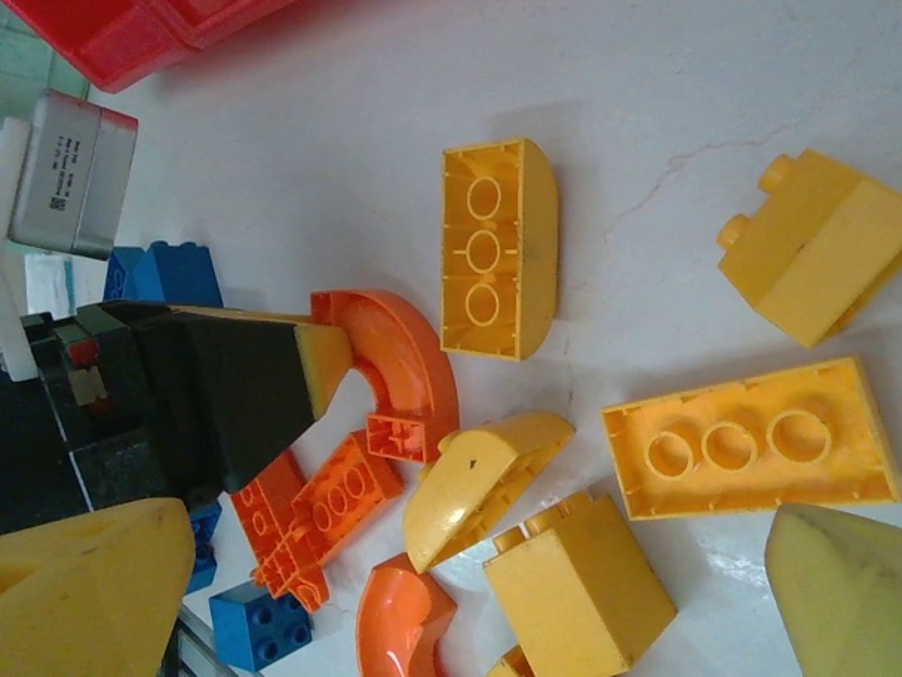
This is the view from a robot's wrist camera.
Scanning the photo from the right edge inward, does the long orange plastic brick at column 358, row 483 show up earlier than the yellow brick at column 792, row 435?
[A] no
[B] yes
[A]
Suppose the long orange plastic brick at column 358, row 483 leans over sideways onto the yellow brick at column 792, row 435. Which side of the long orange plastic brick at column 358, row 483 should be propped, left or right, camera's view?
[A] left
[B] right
[B]
